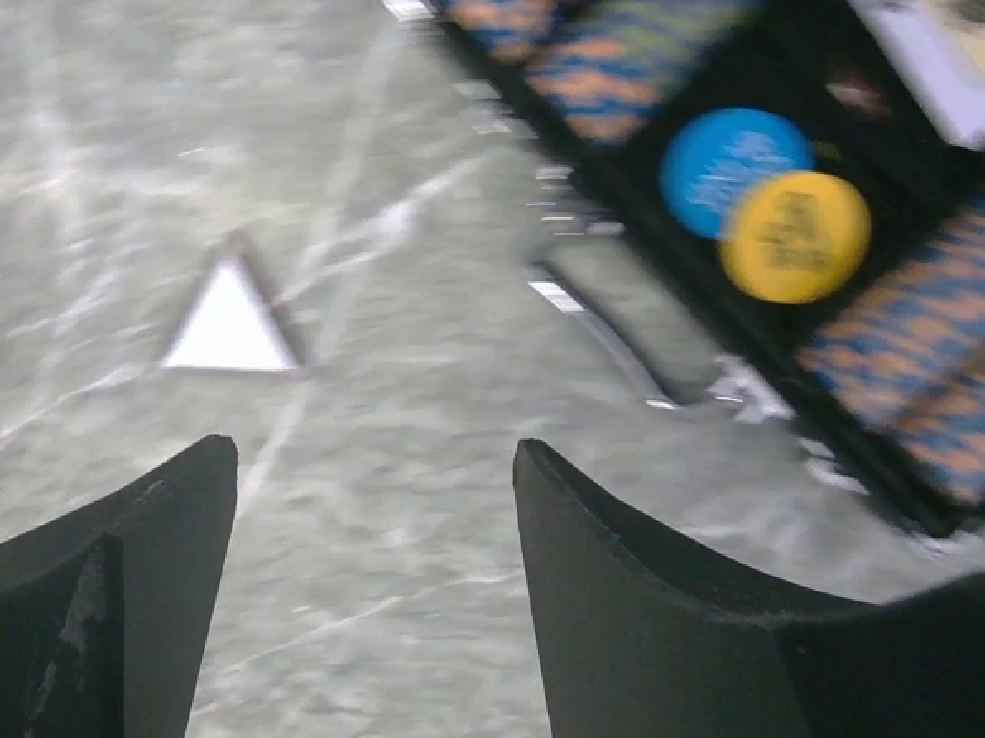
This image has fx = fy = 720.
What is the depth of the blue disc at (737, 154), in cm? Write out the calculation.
Actual size: about 5.3 cm
Endpoints: (669, 208), (785, 118)
Apparent size = sqrt((785 - 669)^2 + (208 - 118)^2) = 147 px
Distance from the camera = focal length * actual size / apparent size = 720 * 5.3 / 147 = 26.0 cm
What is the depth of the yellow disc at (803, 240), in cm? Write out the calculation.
Actual size: about 5.3 cm
Endpoints: (730, 216), (861, 260)
Apparent size = sqrt((861 - 730)^2 + (260 - 216)^2) = 138 px
Distance from the camera = focal length * actual size / apparent size = 720 * 5.3 / 138 = 27.7 cm
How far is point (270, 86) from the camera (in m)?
0.292
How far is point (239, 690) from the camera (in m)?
0.344
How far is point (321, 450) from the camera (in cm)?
31.8
